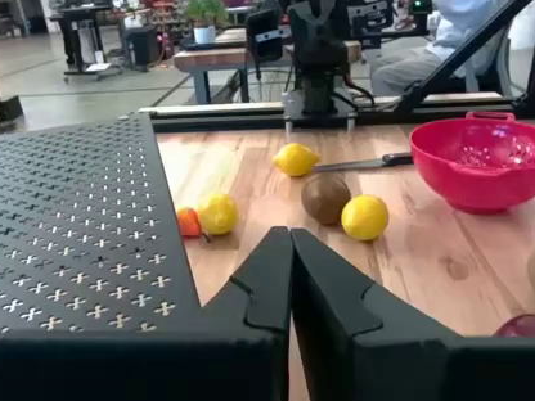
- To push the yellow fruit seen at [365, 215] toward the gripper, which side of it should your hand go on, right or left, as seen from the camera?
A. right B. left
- A. right
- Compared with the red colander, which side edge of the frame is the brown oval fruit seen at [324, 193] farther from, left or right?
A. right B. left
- A. right
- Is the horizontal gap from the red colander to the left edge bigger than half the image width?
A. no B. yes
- B. yes
